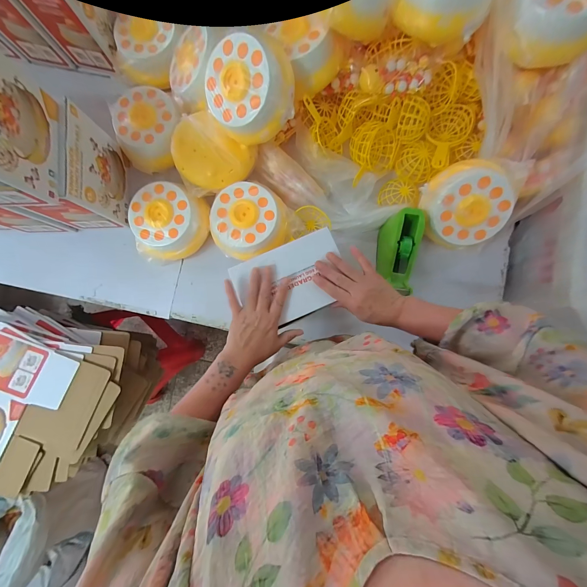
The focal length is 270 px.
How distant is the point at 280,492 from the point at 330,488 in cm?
3.6

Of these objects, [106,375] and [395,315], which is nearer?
[395,315]

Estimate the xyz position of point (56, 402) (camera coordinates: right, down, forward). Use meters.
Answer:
(-0.554, 0.255, 0.620)

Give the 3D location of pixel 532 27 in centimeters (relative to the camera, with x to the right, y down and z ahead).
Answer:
(39.1, -43.5, 43.5)

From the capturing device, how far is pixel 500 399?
9.84 inches

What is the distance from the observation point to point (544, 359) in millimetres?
314

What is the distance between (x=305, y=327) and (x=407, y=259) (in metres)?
0.286

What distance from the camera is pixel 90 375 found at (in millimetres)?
644

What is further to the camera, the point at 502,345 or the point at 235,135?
the point at 235,135

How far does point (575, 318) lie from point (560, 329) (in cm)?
4.8

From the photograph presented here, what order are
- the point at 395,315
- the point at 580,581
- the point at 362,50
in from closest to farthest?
the point at 580,581
the point at 395,315
the point at 362,50

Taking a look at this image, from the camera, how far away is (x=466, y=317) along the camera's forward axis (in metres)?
0.374

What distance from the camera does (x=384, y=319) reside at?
445 mm

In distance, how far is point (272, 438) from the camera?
23.0cm

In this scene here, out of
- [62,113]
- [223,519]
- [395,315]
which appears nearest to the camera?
[223,519]

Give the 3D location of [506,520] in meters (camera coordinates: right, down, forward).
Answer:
(0.116, 0.123, 0.144)

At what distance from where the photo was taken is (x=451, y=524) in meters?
0.156

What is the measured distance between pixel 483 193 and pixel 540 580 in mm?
597

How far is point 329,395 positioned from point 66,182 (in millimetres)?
594

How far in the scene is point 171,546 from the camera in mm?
211

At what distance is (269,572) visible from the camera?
15.7 cm

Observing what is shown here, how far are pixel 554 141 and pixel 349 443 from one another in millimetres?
716
